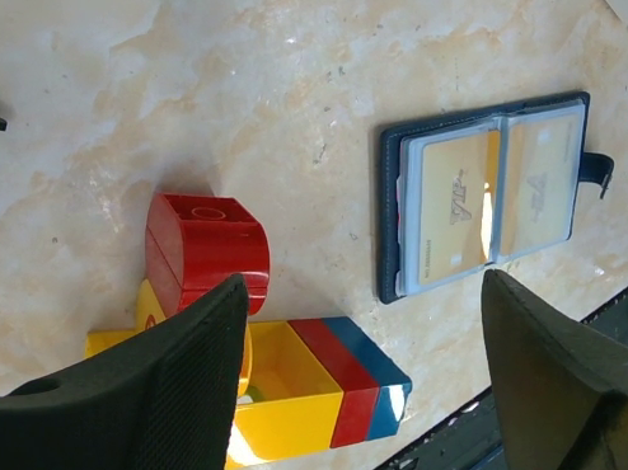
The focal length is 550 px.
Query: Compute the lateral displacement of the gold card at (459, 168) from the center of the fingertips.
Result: right by 50 millimetres
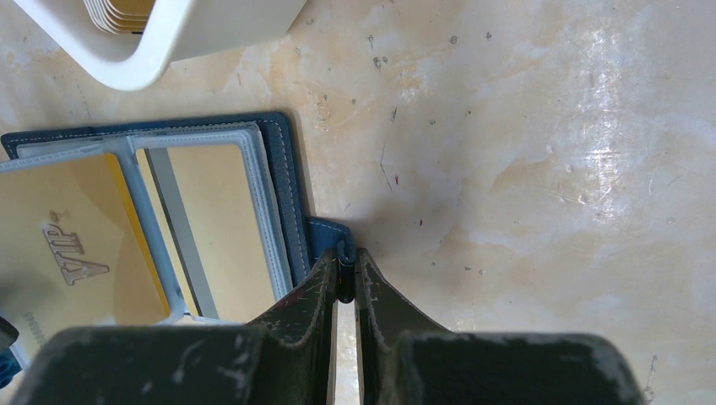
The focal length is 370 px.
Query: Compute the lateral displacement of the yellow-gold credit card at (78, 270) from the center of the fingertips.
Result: left by 116 millimetres
